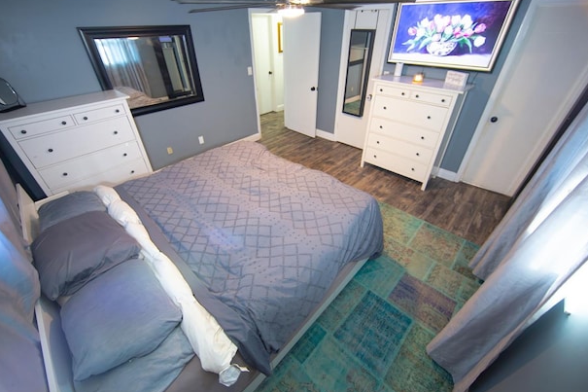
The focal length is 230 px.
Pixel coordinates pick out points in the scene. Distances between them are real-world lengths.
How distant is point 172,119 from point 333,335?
3.18 meters

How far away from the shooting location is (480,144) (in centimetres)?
287

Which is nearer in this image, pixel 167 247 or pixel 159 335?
pixel 159 335

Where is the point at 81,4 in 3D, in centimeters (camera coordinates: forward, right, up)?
(219, -204, 183)

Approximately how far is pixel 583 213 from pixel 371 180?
2.44m

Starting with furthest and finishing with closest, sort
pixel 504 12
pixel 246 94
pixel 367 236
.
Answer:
pixel 246 94 > pixel 504 12 > pixel 367 236

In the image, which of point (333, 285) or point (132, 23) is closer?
point (333, 285)

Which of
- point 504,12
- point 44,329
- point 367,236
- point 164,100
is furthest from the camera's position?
point 164,100

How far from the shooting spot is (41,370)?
0.78 meters

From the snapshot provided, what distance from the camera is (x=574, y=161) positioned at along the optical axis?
1159 millimetres

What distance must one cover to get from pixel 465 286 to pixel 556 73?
2.25 metres

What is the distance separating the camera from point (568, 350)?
808 mm

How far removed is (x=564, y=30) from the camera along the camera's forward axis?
2.10m

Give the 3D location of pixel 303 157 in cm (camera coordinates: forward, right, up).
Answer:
(379, 15, 63)

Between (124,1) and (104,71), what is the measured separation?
29.6 inches

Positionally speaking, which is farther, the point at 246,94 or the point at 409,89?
the point at 246,94

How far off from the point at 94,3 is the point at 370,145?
3.41m

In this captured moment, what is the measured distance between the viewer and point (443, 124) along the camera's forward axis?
2.54 m

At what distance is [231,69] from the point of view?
3469 mm

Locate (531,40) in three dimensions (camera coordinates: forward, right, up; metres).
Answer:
(2.25, 2.28, 1.50)

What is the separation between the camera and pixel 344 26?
3.29 m

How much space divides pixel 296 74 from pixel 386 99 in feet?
6.33

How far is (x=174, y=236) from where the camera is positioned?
1.55 metres
